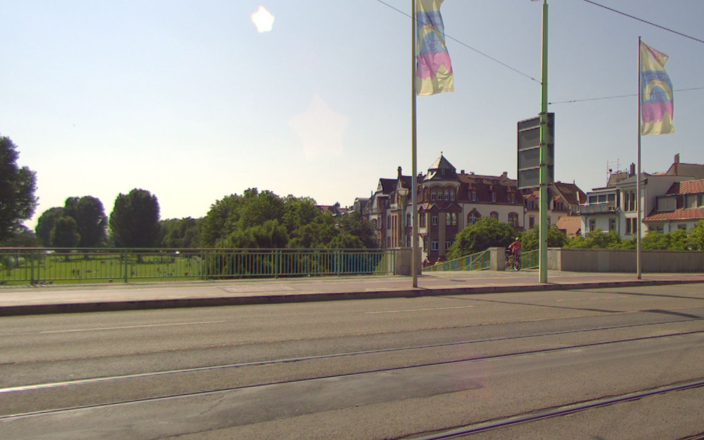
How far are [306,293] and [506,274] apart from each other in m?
9.47

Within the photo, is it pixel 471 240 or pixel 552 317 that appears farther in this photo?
pixel 471 240

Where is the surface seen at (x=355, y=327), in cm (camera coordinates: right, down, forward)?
(9, 181, 943)

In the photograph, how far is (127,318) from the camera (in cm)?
1069

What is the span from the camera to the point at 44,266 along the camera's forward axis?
1719 cm

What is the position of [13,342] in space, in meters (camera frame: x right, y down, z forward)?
(-4.74, 1.68, 8.13)

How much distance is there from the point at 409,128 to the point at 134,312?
9529 millimetres

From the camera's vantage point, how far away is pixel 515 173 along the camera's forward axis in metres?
20.9

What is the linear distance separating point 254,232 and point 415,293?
28.1m

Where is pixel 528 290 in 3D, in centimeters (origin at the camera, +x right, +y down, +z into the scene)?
(553, 211, 1622)

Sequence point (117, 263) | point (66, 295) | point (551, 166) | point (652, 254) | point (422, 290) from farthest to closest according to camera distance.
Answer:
point (652, 254), point (551, 166), point (117, 263), point (422, 290), point (66, 295)

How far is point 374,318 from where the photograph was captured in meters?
10.3

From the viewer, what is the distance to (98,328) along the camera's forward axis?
925cm

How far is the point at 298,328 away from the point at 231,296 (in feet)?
17.8

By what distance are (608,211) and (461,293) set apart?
175ft

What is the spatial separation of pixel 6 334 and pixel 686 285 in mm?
19487

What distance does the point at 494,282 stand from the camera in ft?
58.0

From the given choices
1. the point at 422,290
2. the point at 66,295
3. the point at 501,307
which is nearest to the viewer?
the point at 501,307

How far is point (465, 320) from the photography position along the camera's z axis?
9574 mm

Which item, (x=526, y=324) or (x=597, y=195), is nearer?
(x=526, y=324)

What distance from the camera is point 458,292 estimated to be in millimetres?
16129

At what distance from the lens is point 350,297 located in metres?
14.6

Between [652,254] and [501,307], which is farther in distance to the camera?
[652,254]
